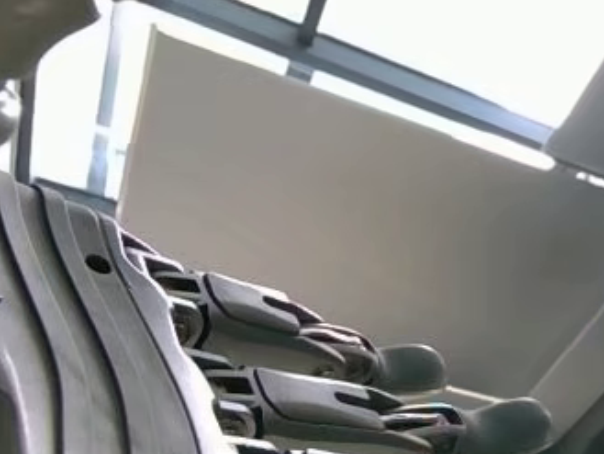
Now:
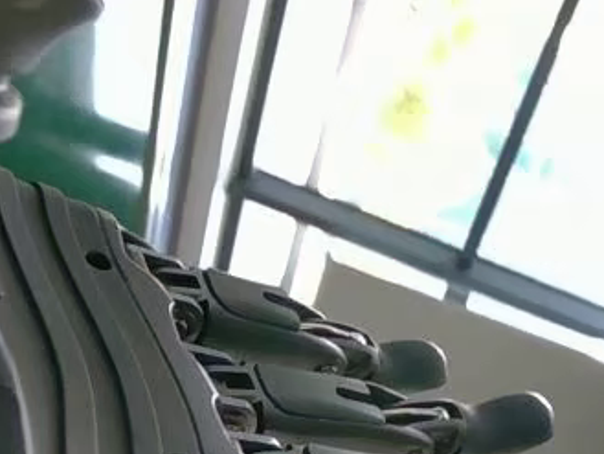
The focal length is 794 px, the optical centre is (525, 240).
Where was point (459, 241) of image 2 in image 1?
[298, 15]
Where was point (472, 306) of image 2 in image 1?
[317, 83]
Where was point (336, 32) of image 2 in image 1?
out of view
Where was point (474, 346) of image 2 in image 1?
[321, 127]
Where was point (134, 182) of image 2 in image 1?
out of view
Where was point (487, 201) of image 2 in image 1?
out of view
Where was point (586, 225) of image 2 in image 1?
out of view
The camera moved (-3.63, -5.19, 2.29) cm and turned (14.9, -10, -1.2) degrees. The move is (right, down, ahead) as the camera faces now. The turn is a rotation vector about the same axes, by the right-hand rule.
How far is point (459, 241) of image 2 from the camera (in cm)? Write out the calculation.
In image 1: (298, 15)
Lens distortion: small
With the camera's turn undone = (298, 15) rotated by (-14.9, 10, 1.2) degrees = (451, 228)
Disparity in y = 228 − 241 = -13 px
Pixels from centre = 228 − 240 = -12 px
Depth = (focal length × move down − pixels from centre × move ahead) ÷ disparity = (794 × (-5.19) − (-12) × 2.29) ÷ (-13) = (-4120.86 − (-27.48)) ÷ (-13) = -4093.38 ÷ (-13) = 314.9 cm
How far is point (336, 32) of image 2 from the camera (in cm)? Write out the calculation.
In image 1: out of view, so can't triangulate
Depth ≈ 280.8 cm
